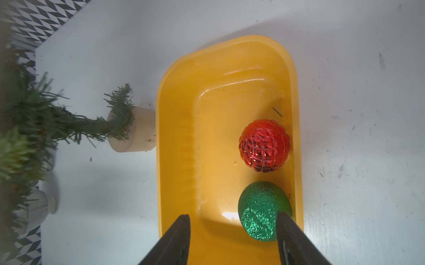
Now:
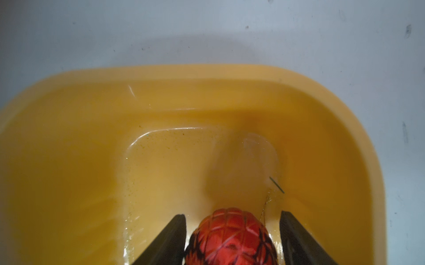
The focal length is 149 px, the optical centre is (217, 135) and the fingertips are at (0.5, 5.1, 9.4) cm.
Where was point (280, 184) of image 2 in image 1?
[279, 111]
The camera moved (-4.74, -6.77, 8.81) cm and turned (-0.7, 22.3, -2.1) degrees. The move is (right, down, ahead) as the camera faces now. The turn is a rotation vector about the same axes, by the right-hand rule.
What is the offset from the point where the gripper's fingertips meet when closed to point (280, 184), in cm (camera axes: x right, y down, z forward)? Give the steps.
Match in image 1: (279, 111)
Lens distortion: small
With the camera's turn undone = (279, 111) rotated by (0.7, -22.3, 2.1) degrees = (219, 112)
Parallax in y = 112 - 184 = -72 px
Pixels from centre = 112 - 135 = -23 px
Depth = (focal length * move down - pixels from centre * move ahead) / parallax = (149 * (-6.77) - (-23) * 8.81) / (-72) = (-1008.73 - (-202.63)) / (-72) = -806.1 / (-72) = 11.2 cm
Right of the camera ≈ 4.7 cm
Down from the camera ≈ 3.5 cm
Offset = (right, down, depth) - fingertips = (4.7, 3.5, 11.2) - (0.5, 5.1, 9.4) = (4.2, -1.6, 1.8) cm
Between the fingers? no
